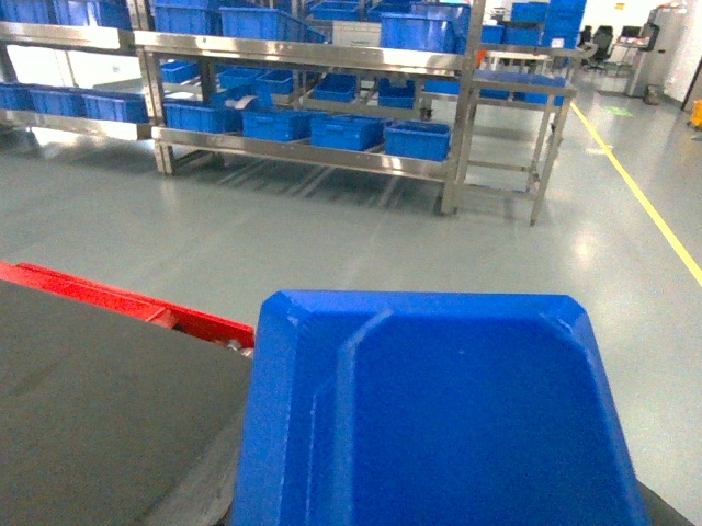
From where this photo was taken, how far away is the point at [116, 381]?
37.3cm
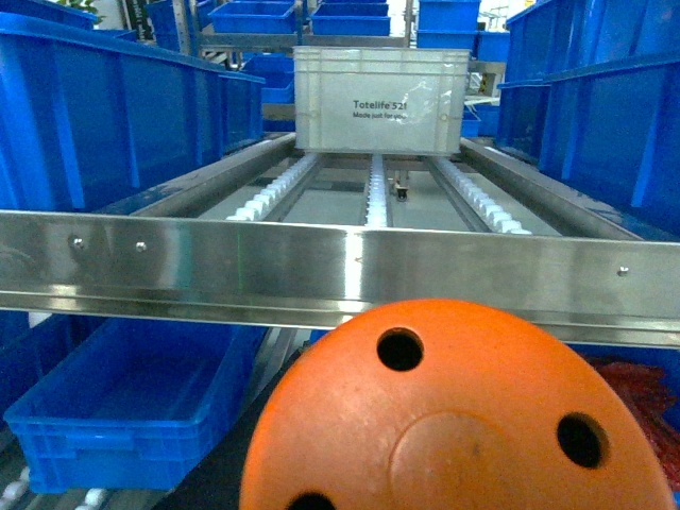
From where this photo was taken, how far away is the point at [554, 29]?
83.3cm
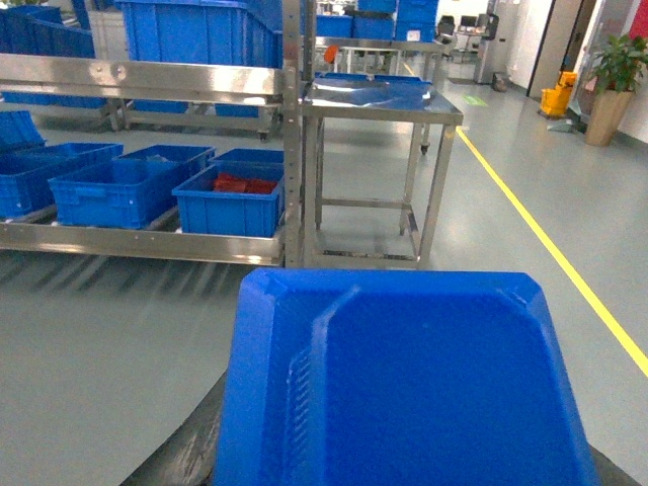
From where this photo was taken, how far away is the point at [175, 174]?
174.2cm
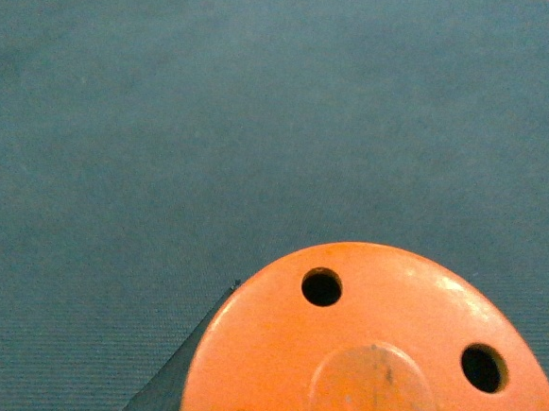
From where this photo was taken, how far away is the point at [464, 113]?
37.9cm
